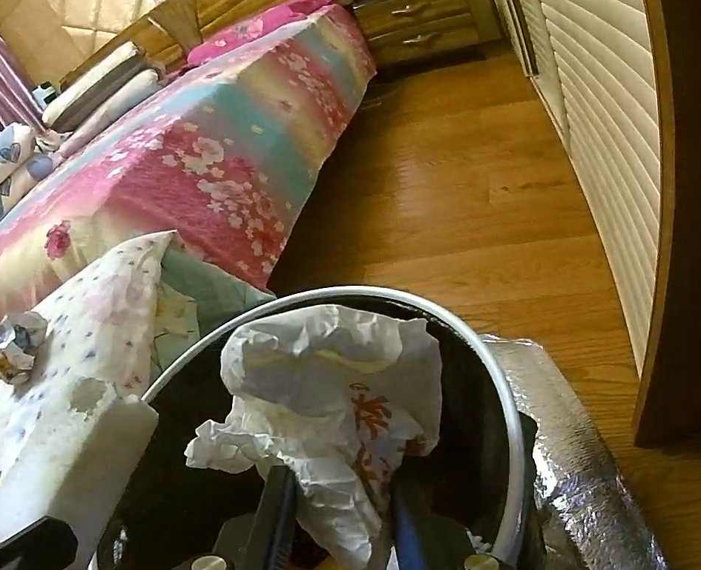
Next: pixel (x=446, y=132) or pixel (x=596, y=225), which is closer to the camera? Comparing how far pixel (x=446, y=132) and pixel (x=596, y=225) are from the camera, the nearer is pixel (x=596, y=225).
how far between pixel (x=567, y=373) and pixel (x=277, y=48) The actual distance between pixel (x=567, y=373) and pixel (x=277, y=48) is close to 46.0 inches.
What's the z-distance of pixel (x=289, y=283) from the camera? The z-distance from the camera to pixel (x=289, y=283) is 43.5 inches.
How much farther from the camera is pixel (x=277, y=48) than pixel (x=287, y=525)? Along the optical axis, pixel (x=277, y=48) is offset behind pixel (x=287, y=525) by 45.6 inches.
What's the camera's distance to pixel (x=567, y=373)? The estimated depth of pixel (x=567, y=373) from the camera is 25.6 inches.
